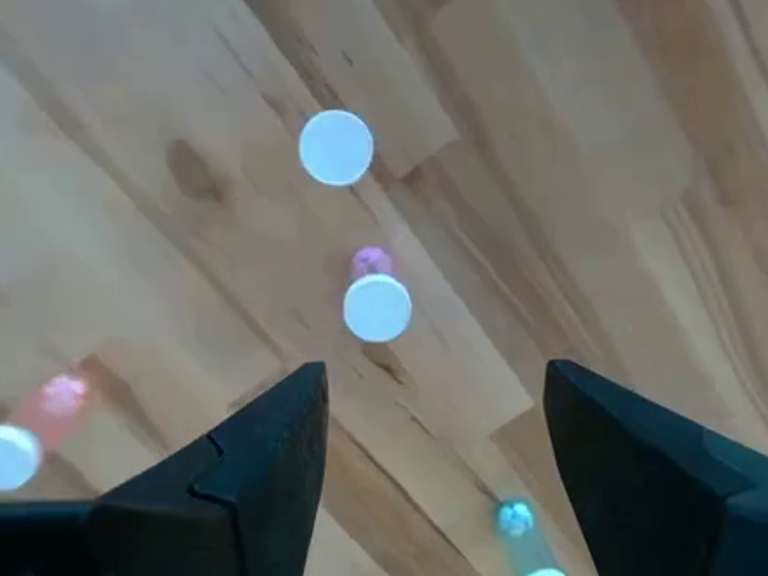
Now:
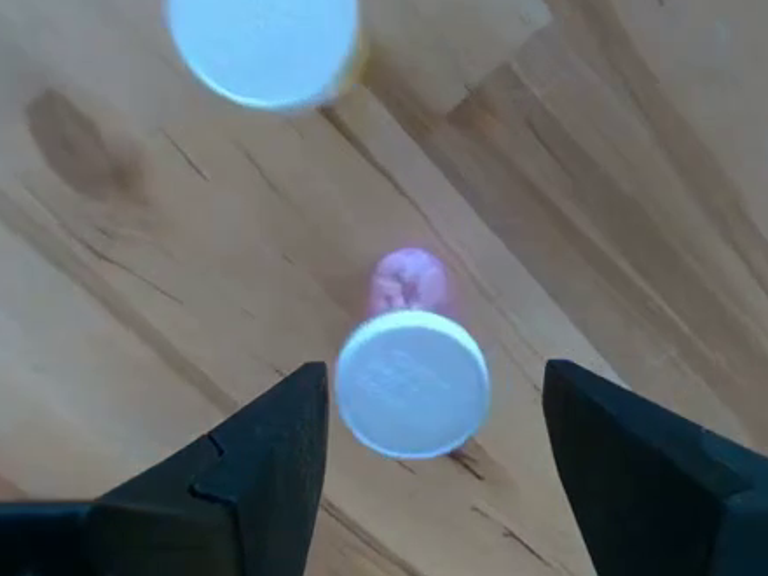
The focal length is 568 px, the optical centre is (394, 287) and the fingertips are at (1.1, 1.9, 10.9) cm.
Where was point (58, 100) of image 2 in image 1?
[183, 145]
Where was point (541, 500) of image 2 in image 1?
[437, 401]
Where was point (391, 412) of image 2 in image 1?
[358, 328]
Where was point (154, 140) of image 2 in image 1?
[237, 173]
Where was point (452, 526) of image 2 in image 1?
[381, 411]
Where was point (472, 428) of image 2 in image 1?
[396, 346]
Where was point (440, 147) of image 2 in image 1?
[395, 195]
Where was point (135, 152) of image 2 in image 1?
[226, 180]
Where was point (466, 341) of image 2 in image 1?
[405, 293]
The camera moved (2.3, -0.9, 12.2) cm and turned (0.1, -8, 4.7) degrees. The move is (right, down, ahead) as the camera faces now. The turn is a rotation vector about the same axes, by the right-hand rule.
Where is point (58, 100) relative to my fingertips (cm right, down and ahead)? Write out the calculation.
Same point in image 1: (183, 145)
Lens distortion: small
Corrected for the turn = (183, 145) rotated by (-0.1, 8, -4.7) degrees = (259, 166)
Shift in x = 259 - 58 = 201 px
Pixels from centre = 259 - 394 = -135 px
Depth = (focal length * move right - pixels from centre * move ahead) / shift = (568 * 2.3 - (-135) * 12.2) / 201 = (1306.4 - (-1647)) / 201 = 2953.4 / 201 = 14.7 cm
Right of the camera = (x - centre x) * depth / focal length = (58 - 394) * 14.7 / 568 = -8.7 cm
Down from the camera = (y - centre y) * depth / focal length = (100 - 287) * 14.7 / 568 = -4.8 cm
Offset = (right, down, depth) - fingertips = (-8.7, -4.8, 14.7) - (1.1, 1.9, 10.9) = (-9.8, -6.7, 3.8) cm
Between the fingers? no
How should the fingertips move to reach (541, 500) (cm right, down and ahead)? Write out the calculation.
Same point in image 1: (437, 401)
Lens distortion: small
Corrected for the turn = (437, 401) rotated by (-0.1, 8, -4.7) degrees = (528, 397)
Shift in y = 397 - 500 = -103 px
Pixels from centre = 397 - 287 = 110 px
Depth = (focal length * move down - pixels from centre * move ahead) / shift = (568 * (-0.9) - 110 * 12.2) / (-103) = (-511.2 - 1342) / (-103) = -1853.2 / (-103) = 18.0 cm
Right of the camera = (x - centre x) * depth / focal length = (541 - 394) * 18.0 / 568 = 4.7 cm
Down from the camera = (y - centre y) * depth / focal length = (500 - 287) * 18.0 / 568 = 6.8 cm
Offset = (right, down, depth) - fingertips = (4.7, 6.8, 18.0) - (1.1, 1.9, 10.9) = (3.6, 4.9, 7.1) cm
Between the fingers? no
